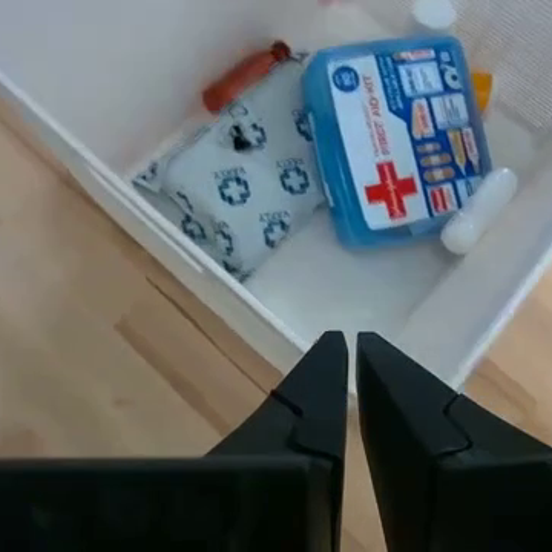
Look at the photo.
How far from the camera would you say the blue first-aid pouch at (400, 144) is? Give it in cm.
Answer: 39 cm
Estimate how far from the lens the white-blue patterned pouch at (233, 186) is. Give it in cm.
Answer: 39 cm
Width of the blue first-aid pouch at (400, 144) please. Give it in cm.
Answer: 14 cm
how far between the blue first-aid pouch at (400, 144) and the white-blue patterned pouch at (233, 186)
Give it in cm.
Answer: 13 cm
